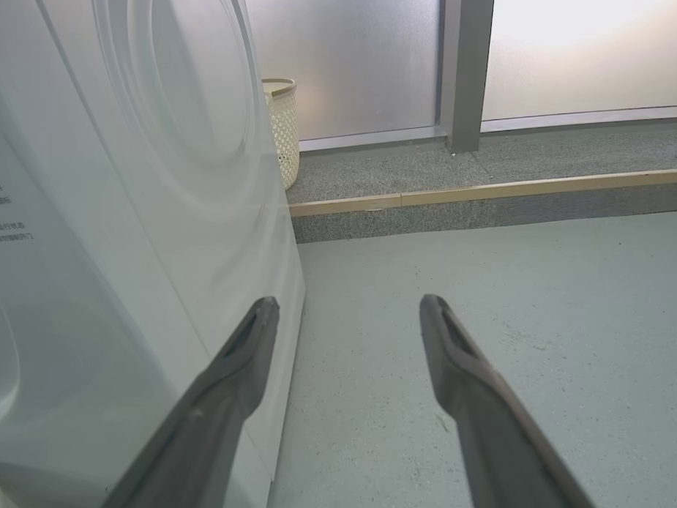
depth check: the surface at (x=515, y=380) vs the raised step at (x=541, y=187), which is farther I'd go with the raised step at (x=541, y=187).
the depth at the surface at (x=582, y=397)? That's 54.4 cm.
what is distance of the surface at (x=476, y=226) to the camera It's 95.9 cm away.
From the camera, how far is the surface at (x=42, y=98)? The camera is 17.2 cm from the surface at (x=42, y=98).
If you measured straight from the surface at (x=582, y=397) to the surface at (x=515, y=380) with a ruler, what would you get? Around 9.9 cm.
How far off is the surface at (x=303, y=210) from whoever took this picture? Approximately 94.6 cm.
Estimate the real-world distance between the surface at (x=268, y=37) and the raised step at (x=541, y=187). Best guess: 85.0 cm.
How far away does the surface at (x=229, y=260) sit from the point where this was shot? Its depth is about 39.6 cm.
